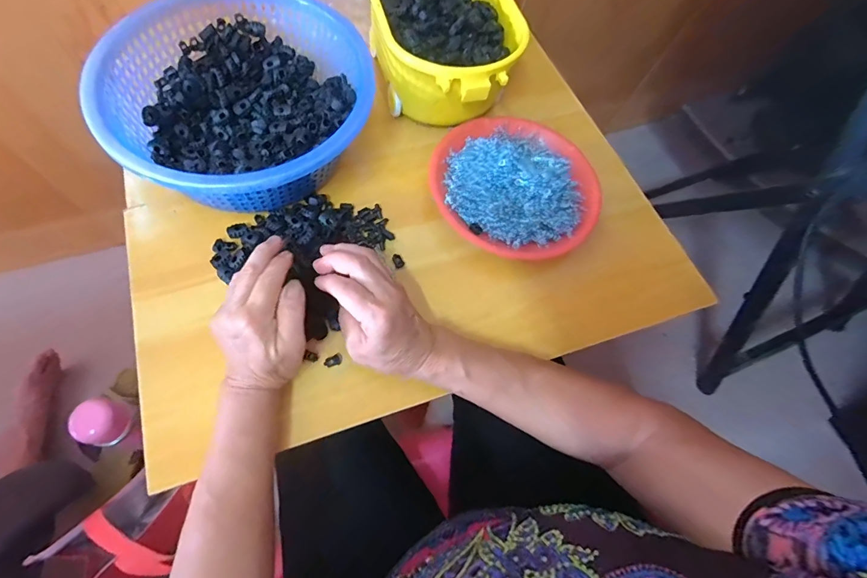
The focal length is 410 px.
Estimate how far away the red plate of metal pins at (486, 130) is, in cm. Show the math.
Endpoints: (429, 189), (600, 189)
True size ≈ 20.2 cm
Size in pixels = 600 - 429 = 171 px
Depth = focal length * true size / size in pixels = 410 * 20.2 / 171 = 48.4 cm
